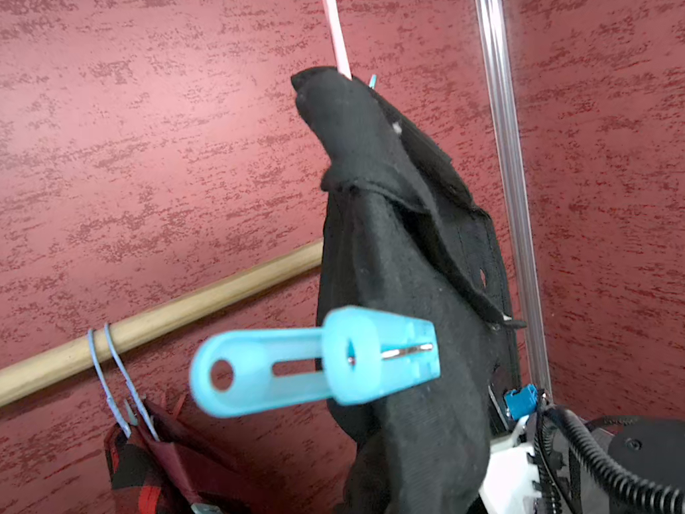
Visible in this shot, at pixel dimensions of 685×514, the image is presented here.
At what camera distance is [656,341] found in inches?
28.63

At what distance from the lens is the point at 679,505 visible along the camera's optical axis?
0.140 metres

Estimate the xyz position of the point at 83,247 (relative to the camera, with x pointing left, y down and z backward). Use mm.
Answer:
(307, -9, -606)

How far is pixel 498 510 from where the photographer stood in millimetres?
227

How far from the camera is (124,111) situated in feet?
1.978

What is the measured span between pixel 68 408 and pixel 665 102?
2.978 ft

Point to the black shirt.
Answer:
(406,259)

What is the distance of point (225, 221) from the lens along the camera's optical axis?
67.0 centimetres

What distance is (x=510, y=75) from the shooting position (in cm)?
83.6

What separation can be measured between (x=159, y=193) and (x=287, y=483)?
0.483 metres

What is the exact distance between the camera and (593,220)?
773mm

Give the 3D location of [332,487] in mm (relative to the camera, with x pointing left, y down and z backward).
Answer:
(12, 393, -818)

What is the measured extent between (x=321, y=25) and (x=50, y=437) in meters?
0.633

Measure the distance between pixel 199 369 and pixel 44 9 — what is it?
25.05 inches

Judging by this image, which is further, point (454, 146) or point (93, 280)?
point (454, 146)

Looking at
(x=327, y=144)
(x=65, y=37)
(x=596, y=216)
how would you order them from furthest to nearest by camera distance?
(x=596, y=216) → (x=65, y=37) → (x=327, y=144)

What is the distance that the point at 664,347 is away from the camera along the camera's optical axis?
717 millimetres

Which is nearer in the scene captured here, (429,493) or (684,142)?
(429,493)
